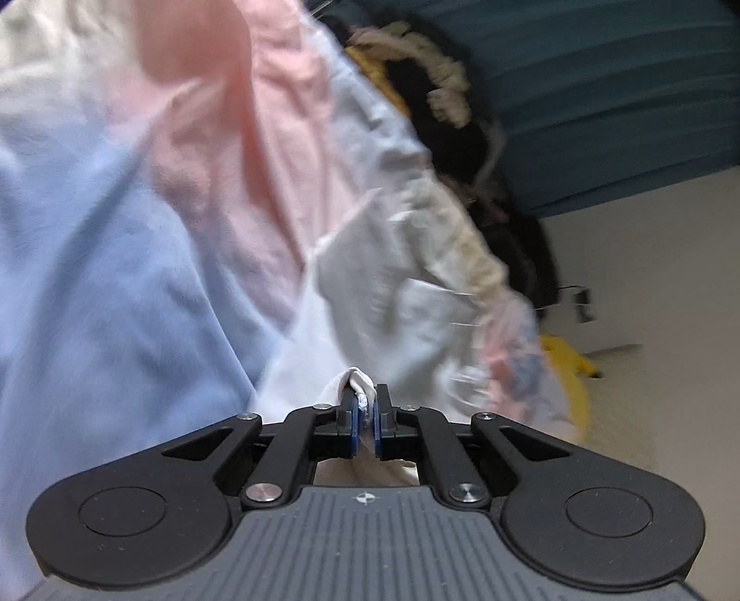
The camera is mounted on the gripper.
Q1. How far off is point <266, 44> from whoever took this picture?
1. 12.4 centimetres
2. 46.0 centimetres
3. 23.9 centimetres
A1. 3

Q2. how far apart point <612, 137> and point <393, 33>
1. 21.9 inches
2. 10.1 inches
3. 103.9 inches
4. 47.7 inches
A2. 4

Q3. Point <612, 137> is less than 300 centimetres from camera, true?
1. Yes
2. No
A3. 1

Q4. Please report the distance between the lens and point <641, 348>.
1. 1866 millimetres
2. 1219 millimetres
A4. 2

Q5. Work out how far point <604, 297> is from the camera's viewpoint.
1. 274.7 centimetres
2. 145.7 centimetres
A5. 2

